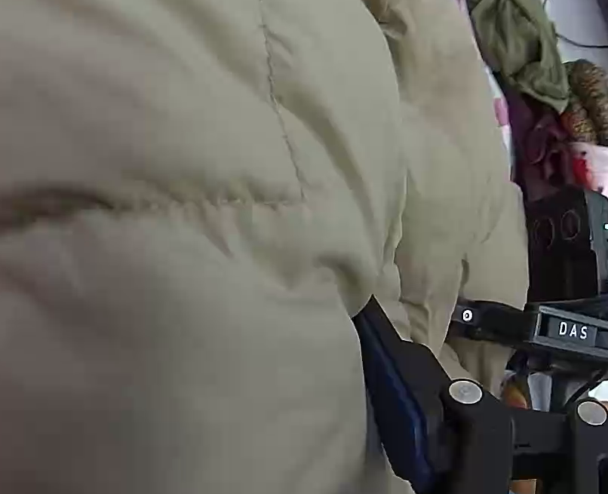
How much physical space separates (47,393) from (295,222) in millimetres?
50

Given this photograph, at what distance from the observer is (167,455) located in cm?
6.6

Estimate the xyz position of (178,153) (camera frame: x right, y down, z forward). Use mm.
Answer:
(-20, -15, 71)

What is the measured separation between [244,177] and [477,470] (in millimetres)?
64

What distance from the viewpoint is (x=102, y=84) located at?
6.5cm

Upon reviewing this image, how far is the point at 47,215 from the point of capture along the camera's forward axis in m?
0.06

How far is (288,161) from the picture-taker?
0.271ft

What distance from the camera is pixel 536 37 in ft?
2.06

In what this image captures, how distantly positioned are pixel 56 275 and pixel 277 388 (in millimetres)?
41

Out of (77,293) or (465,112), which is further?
(465,112)

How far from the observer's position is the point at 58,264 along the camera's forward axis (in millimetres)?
64

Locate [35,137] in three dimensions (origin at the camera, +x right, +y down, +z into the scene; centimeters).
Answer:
(-4.1, -1.6, 6.1)

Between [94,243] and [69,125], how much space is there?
0.02m

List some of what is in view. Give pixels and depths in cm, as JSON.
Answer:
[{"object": "bulky khaki padded jacket", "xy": [145, 115], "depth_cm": 6.8}]

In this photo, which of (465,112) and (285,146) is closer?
(285,146)

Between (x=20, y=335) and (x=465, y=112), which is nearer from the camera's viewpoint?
(x=20, y=335)

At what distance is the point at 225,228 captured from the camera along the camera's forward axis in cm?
7.5

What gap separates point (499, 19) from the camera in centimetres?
63.6
